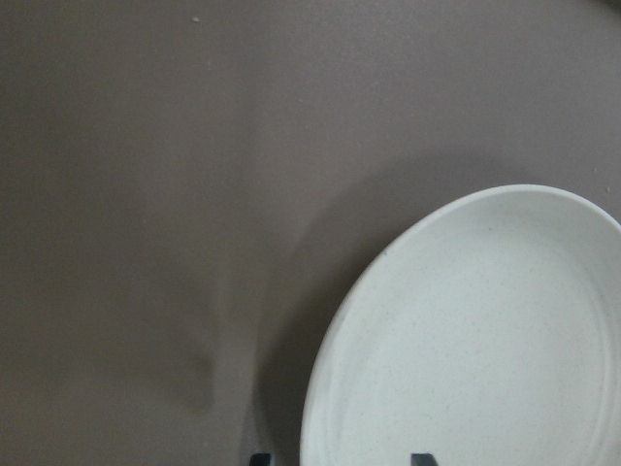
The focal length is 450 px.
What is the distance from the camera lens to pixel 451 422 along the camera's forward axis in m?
0.212

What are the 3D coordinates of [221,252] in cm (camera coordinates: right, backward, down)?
(-3.5, -17.7, 0.7)

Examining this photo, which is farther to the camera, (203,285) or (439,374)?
(439,374)

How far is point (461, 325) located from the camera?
0.212 metres

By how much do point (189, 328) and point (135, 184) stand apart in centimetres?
5.8

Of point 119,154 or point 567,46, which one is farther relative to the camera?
point 567,46

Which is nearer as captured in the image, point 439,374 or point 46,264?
point 46,264

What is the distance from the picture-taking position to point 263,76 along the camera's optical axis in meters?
0.179

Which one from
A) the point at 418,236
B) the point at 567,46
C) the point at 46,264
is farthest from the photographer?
the point at 567,46

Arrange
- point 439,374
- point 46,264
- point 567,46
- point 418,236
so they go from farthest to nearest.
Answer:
point 567,46
point 439,374
point 418,236
point 46,264

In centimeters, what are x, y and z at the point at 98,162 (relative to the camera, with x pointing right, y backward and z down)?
(-7.6, -16.1, -2.6)

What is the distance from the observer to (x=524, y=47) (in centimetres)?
22.2

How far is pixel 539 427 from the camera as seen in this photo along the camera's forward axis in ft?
0.759

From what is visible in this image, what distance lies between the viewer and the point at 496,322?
0.718ft

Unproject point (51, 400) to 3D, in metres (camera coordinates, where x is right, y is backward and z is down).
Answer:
(-0.092, -0.159, 0.058)

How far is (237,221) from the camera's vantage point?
178mm

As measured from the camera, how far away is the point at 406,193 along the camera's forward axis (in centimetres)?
20.3

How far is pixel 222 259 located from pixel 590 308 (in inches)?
7.61

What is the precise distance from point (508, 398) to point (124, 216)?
197 millimetres

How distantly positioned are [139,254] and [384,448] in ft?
0.439

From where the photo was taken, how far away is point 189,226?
0.566ft

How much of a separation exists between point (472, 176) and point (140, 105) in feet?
0.488

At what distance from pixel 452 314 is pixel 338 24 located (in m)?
0.138
